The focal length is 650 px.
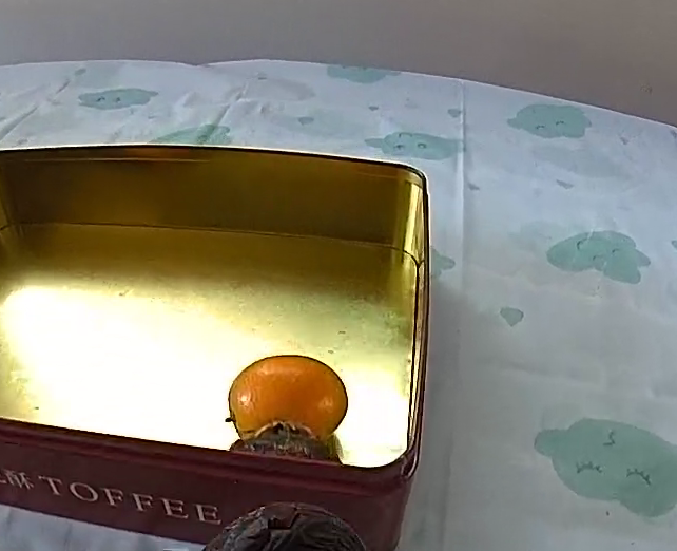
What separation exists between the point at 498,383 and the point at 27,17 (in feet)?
2.314

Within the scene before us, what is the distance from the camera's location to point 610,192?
1.324 feet

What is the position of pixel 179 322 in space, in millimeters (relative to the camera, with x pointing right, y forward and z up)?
(-70, 280, -20)

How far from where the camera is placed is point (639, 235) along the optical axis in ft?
1.193

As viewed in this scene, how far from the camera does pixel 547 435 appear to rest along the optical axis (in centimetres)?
23.9

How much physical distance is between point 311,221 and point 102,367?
0.420ft

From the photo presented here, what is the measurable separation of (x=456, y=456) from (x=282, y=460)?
3.45 inches

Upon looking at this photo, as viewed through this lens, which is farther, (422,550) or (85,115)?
(85,115)

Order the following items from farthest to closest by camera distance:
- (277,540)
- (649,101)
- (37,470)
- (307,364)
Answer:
(649,101), (307,364), (37,470), (277,540)

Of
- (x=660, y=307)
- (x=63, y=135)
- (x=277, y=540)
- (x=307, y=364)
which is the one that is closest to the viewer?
(x=277, y=540)

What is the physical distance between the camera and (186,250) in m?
0.322

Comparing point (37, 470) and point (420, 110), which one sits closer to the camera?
point (37, 470)

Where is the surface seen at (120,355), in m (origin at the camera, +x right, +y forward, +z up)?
(-0.092, 0.263, -0.032)

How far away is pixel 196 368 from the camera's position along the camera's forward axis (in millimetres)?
258

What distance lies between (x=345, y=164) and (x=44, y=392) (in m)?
0.169

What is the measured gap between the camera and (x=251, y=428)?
21.0 centimetres

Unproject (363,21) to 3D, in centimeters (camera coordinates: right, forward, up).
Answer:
(2.8, 63.0, 26.1)

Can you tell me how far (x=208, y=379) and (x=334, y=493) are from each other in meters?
0.101

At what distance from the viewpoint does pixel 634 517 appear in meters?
0.209

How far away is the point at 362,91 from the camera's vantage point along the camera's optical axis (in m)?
0.501

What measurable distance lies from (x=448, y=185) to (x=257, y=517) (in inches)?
12.34

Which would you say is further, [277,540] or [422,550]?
[422,550]

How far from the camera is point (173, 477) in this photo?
172mm
